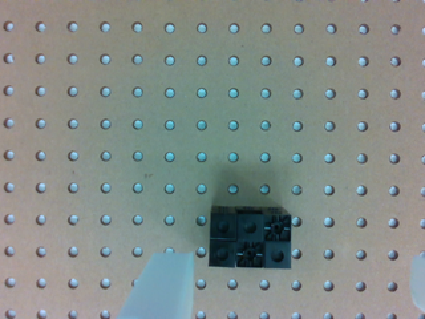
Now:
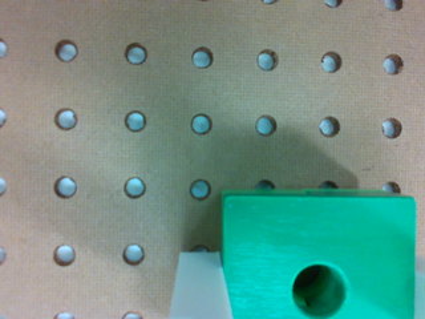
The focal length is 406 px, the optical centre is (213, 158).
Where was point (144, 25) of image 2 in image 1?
[395, 273]
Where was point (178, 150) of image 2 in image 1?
out of view
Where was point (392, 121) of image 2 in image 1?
out of view
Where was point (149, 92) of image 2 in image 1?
[398, 304]
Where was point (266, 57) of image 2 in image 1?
out of view
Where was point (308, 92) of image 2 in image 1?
out of view
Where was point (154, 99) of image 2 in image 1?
[400, 307]
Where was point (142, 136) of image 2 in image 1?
out of view
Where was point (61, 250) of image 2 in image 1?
out of view
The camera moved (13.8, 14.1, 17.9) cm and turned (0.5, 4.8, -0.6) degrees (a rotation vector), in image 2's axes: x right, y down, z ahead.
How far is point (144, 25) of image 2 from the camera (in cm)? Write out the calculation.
Same point in image 1: (395, 273)
Lens distortion: small
Without the rotation = (395, 273) rotated by (-0.5, -4.8, 0.6) degrees = (355, 275)
Parallax in y = 275 − 25 = 250 px
Pixels from centre = 275 − 158 = 117 px
Depth = (focal length × move down − pixels from centre × move ahead) ÷ parallax = (406 × 14.1 − 117 × 17.9) ÷ 250 = (5724.6 − 2094.3) ÷ 250 = 3630.3 ÷ 250 = 14.5 cm
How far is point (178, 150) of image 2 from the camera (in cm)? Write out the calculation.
Same point in image 1: out of view, so can't triangulate
Depth by eye ≈ 15.0 cm
